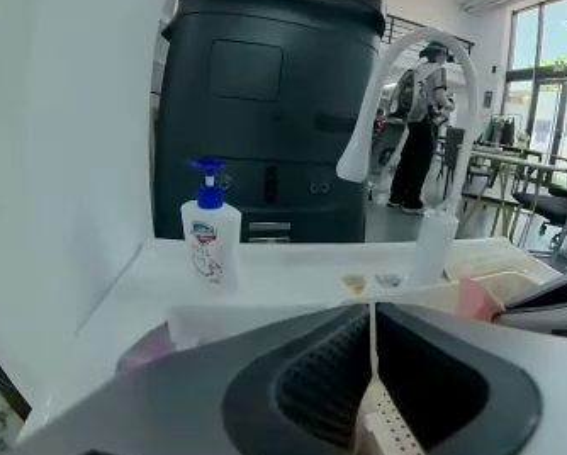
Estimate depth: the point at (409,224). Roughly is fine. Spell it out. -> two hundred one centimetres
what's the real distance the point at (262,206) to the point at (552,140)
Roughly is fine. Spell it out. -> five hundred fifty-five centimetres
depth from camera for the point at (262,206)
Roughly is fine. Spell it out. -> sixty-one centimetres
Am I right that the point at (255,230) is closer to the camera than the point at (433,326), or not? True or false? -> false
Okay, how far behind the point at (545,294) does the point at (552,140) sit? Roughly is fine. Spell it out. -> two hundred sixty-six centimetres
